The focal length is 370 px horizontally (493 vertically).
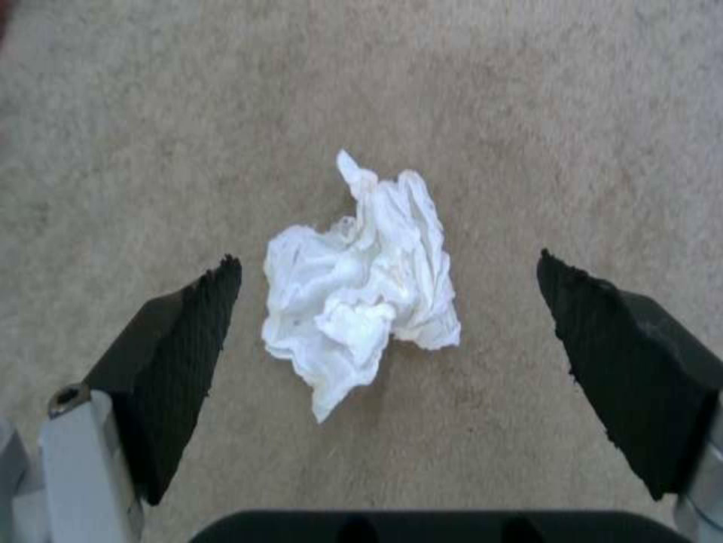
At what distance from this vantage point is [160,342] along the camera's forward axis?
3.17 inches

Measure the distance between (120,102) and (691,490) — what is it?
0.341 meters

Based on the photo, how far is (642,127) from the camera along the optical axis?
243 mm

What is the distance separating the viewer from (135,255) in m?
0.237

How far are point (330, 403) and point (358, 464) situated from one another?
0.031 metres

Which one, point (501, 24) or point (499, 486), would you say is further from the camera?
point (501, 24)

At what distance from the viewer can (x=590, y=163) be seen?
0.782 ft

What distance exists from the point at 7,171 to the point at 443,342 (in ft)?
1.023

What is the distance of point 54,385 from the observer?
0.217 meters

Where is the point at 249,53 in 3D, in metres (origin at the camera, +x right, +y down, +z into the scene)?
(-0.085, -0.124, 0.276)

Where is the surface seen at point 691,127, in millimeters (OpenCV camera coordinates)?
(218, -72, 242)

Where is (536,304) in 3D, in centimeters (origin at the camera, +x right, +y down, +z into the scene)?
(10.3, 1.4, 21.6)

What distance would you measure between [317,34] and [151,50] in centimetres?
12.9

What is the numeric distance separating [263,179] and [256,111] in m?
0.044

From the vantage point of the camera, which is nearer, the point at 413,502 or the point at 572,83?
the point at 413,502

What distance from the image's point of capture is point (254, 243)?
9.25 inches

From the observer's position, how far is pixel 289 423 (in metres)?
0.205

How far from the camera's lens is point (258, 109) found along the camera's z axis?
262mm

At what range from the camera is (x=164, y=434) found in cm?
7.9

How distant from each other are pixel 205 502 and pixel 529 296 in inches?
7.95

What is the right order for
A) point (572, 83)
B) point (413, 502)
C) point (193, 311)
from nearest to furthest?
point (193, 311)
point (413, 502)
point (572, 83)

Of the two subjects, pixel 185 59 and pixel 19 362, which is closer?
pixel 19 362

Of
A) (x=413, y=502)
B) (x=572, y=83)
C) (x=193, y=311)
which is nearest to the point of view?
(x=193, y=311)
